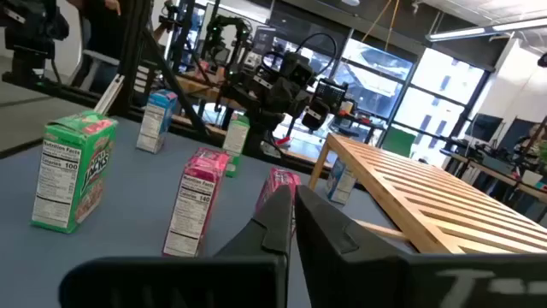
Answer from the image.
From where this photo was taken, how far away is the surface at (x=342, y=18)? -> 4.13 m
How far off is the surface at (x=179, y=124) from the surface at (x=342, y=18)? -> 4.10 m
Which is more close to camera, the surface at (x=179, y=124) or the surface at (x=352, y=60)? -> The surface at (x=179, y=124)
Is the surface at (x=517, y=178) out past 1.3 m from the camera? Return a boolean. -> True
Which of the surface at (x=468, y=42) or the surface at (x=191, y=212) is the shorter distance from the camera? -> The surface at (x=191, y=212)
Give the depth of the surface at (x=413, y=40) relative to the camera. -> 4.23 m
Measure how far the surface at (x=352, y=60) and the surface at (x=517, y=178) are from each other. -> 2.61 m
